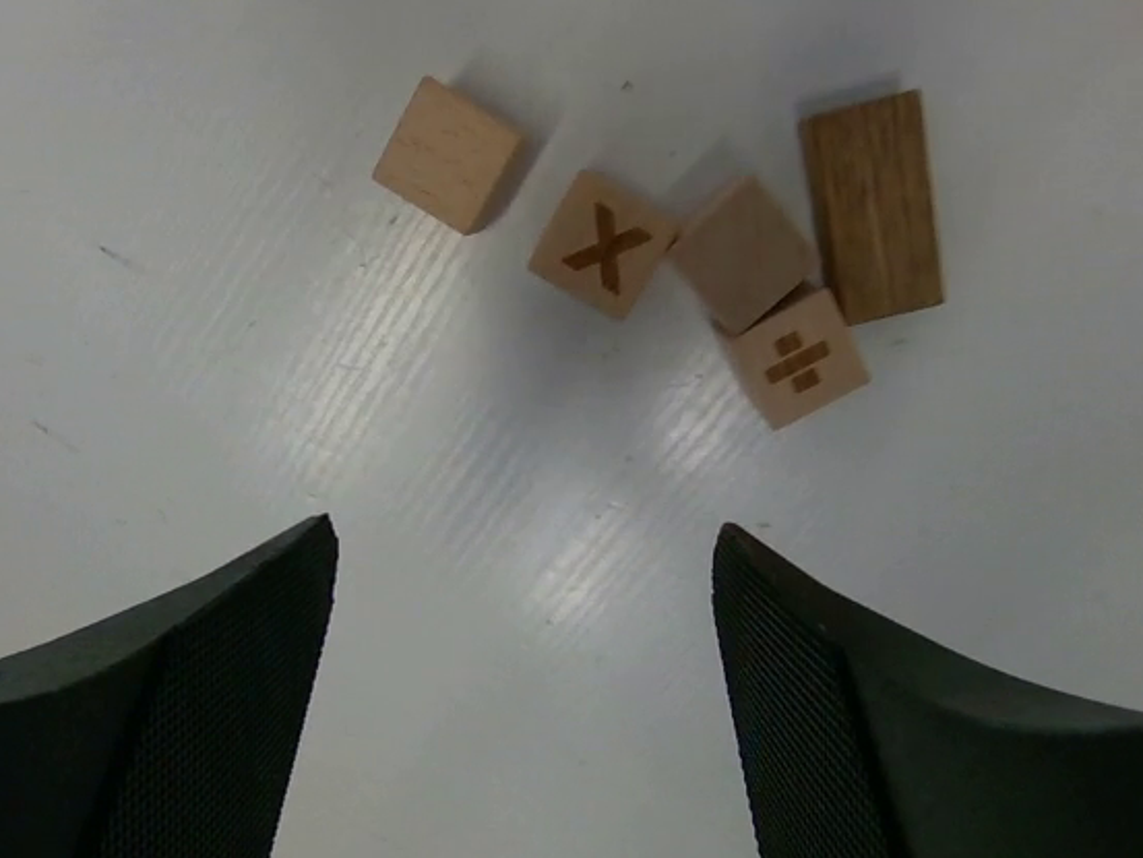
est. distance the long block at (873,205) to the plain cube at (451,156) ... 4.6 inches
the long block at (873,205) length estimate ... 2.4 inches
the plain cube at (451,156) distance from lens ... 8.1 inches
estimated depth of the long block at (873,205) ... 8.8 inches
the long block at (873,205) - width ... 1.3 inches
